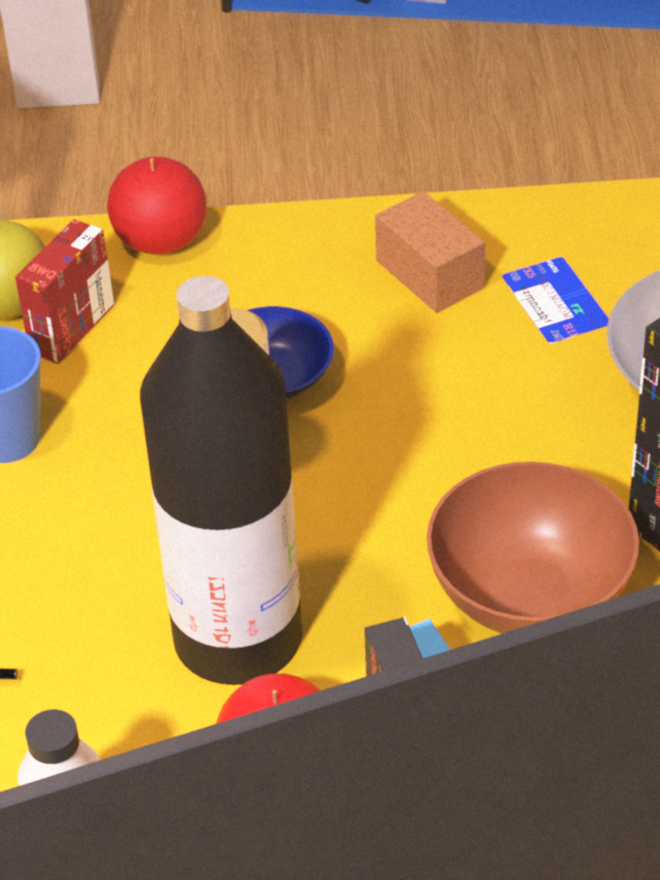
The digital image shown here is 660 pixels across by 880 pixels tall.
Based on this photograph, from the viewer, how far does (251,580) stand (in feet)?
4.53

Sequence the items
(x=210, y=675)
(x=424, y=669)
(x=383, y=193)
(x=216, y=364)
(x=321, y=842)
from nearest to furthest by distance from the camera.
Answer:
(x=424, y=669), (x=321, y=842), (x=216, y=364), (x=210, y=675), (x=383, y=193)

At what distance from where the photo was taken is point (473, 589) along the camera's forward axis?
1.49 m

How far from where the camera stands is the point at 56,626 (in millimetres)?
1491

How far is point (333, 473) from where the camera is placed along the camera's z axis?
1582 millimetres

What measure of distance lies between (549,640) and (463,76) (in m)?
2.32

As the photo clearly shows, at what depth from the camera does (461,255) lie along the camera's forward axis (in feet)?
5.48

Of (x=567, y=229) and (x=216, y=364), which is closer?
(x=216, y=364)

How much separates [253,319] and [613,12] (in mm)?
1883

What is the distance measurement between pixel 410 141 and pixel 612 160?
0.925ft

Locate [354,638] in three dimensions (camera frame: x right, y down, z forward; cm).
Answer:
(1.7, 13.4, 147.5)

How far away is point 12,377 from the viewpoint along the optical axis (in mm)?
1607

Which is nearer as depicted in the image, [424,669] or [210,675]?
[424,669]

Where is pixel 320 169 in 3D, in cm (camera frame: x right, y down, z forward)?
(-1.2, -37.3, 302.0)

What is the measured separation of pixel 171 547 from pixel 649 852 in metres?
0.42

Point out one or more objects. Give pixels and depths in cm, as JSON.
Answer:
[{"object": "card", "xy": [556, 300], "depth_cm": 170.0}, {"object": "box", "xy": [65, 290], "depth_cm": 164.0}]

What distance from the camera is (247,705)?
135.0 cm

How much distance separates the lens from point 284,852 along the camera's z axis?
956 millimetres
